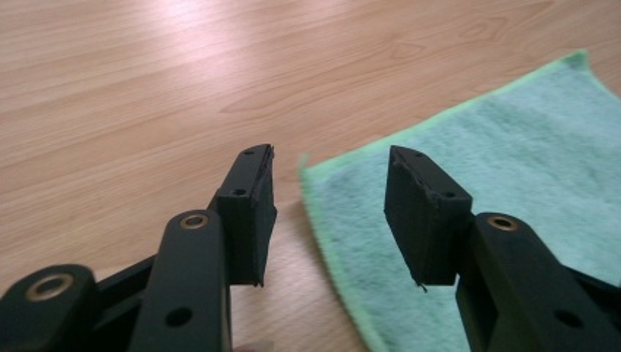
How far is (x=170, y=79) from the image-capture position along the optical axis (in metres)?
0.19

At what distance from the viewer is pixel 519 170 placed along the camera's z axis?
0.18 meters

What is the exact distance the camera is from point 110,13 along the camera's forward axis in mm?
216

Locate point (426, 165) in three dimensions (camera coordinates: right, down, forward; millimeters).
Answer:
(33, -3, 91)

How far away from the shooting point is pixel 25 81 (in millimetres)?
175

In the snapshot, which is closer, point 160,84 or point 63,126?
point 63,126

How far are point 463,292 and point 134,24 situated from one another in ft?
0.80

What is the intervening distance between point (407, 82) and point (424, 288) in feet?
0.44

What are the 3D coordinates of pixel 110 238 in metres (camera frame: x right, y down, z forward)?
(-0.085, 0.026, 0.134)

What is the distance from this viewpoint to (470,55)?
23.5 centimetres

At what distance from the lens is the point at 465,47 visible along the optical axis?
0.24m

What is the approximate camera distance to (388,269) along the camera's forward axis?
13.9cm

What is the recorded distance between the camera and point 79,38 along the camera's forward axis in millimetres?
199

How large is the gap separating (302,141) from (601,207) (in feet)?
0.54

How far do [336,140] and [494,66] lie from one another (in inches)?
5.70

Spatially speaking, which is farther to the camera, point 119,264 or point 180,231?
point 119,264

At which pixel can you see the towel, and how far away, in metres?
[506,154], 0.184 metres
